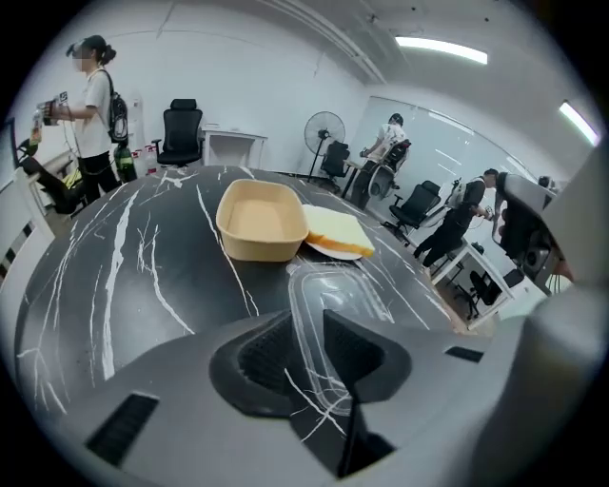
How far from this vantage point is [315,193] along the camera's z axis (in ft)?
1.386

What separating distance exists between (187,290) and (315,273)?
0.149 metres

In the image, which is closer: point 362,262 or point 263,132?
point 362,262

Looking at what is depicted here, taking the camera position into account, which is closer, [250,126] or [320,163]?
[250,126]

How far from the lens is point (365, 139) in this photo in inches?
101.24

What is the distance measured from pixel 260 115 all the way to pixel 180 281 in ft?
8.517

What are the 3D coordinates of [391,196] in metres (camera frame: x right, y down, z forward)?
(1.663, -0.893, 2.426)

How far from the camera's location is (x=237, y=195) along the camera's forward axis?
237 mm

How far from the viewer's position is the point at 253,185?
24.5 cm

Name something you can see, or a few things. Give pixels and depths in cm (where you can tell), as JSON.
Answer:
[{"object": "clear container", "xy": [339, 290]}, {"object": "fan", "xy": [324, 128], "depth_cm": 202.3}, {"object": "tan tray", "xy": [258, 219], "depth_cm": 23.4}]

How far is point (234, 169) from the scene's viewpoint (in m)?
0.381

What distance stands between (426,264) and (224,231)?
7.545 feet

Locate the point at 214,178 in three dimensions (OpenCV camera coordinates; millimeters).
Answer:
(-224, -162, 306)

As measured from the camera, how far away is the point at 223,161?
189.2 centimetres

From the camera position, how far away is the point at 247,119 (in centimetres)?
165.6

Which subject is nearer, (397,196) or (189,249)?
(189,249)

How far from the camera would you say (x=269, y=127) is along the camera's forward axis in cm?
192.3

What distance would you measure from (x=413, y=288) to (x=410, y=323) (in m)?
0.088
